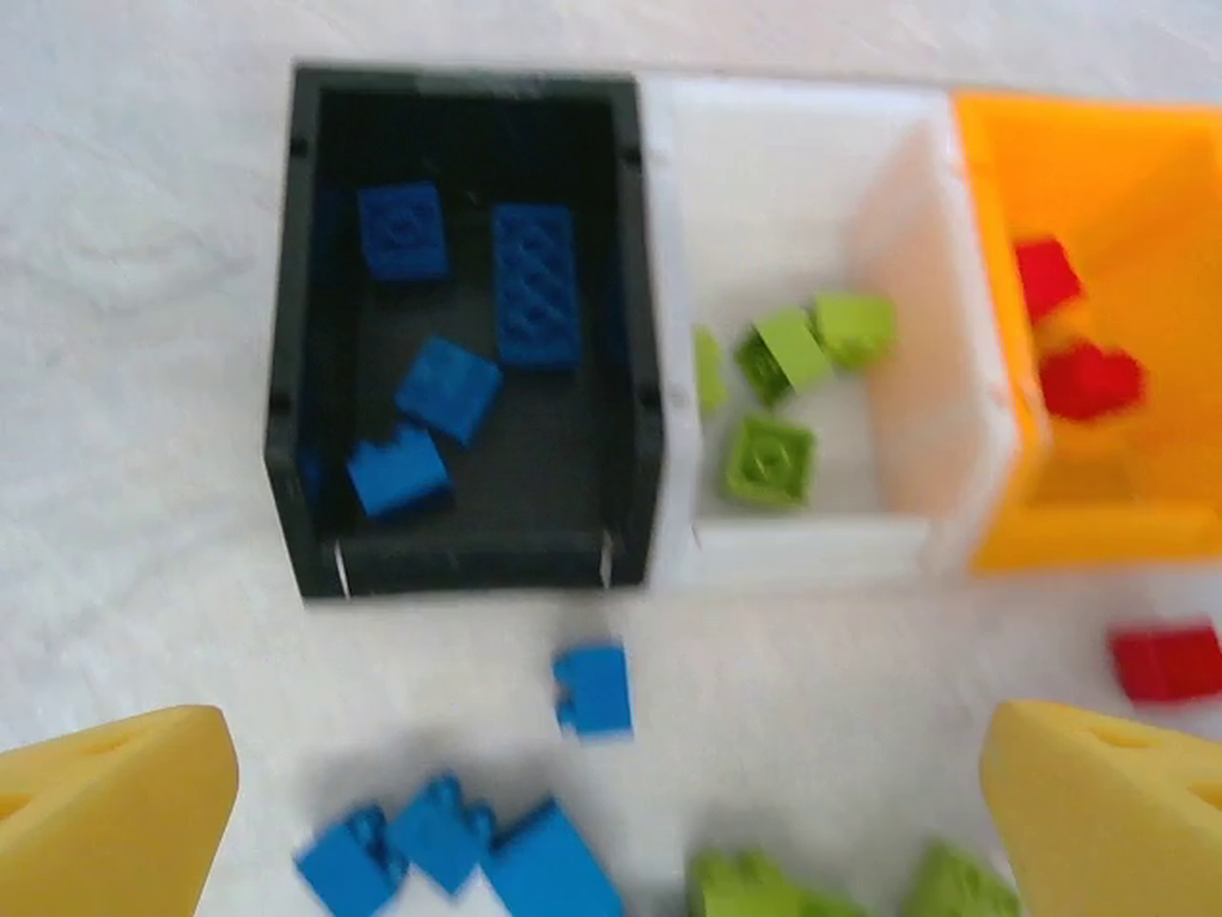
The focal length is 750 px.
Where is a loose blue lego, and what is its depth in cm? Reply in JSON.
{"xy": [594, 688], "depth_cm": 25.9}
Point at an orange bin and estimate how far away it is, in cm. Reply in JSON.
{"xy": [1098, 537], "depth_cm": 28.4}
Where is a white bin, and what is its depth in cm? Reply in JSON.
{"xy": [802, 547], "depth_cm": 26.9}
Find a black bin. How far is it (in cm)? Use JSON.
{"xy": [468, 558], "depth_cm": 25.6}
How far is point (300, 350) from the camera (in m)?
0.230
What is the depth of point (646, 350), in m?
0.242
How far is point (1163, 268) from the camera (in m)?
0.320
